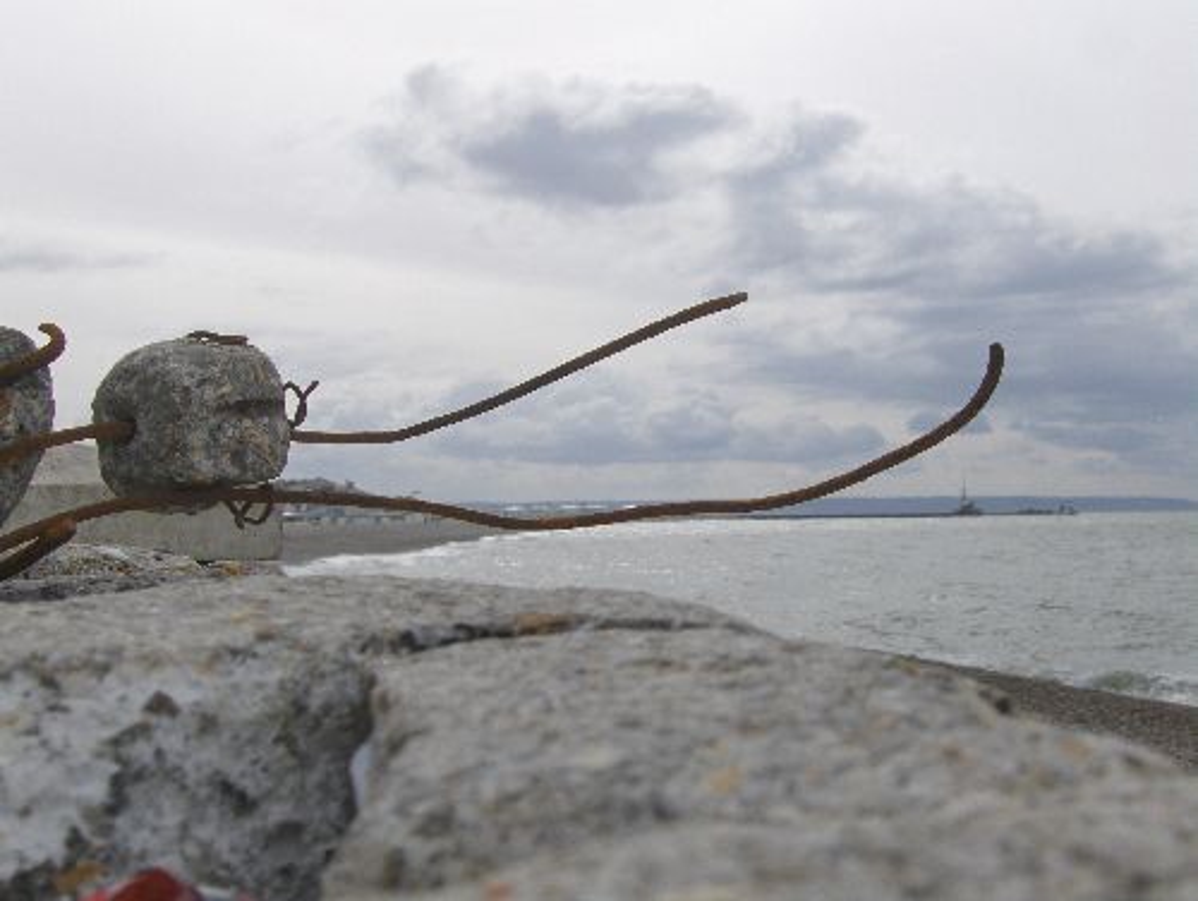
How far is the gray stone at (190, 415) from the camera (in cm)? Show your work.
Edges: (92, 420), (289, 421)
Actual size ~ 13.3 cm
Size in pixels = sqrt((289 - 92)**2 + (421 - 420)**2) = 197 px
Focal length ~ 1090 px
Distance from the camera = focal length * actual size / size in pixels = 1090 * 13.3 / 197 = 73.6 cm
